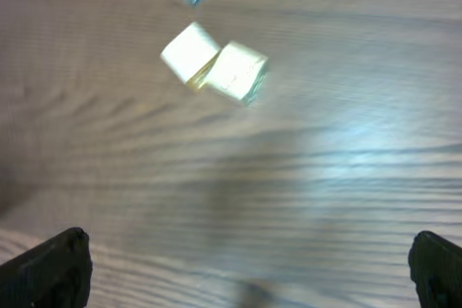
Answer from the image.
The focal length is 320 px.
is the pale wooden cube seen at (x=191, y=51) thinner than 0.05 m across
Return a boolean.

True

